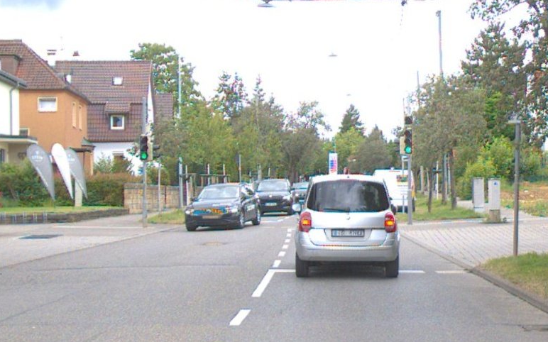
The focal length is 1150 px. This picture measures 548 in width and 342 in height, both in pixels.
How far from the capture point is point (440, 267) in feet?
65.0

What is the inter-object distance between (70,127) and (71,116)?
30.2 inches

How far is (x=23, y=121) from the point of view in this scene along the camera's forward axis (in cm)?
7225

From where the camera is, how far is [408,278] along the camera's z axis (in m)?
17.8

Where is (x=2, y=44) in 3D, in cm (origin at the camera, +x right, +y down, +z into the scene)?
(-1742, -781, 7676)

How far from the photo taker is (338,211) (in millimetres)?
17374

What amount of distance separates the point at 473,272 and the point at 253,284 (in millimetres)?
4153

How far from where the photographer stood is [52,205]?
51499 millimetres

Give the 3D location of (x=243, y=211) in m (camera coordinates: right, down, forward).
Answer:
(-0.98, 1.27, 38.10)

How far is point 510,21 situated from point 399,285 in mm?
3952

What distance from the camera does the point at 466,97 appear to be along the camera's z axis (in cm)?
4879

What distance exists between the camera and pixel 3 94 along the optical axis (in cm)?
6244

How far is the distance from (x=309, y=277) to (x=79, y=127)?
2397 inches

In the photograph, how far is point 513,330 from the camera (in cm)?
1157

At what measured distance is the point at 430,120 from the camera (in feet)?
165

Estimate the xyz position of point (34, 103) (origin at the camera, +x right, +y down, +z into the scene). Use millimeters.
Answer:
(-14516, -3901, 72279)
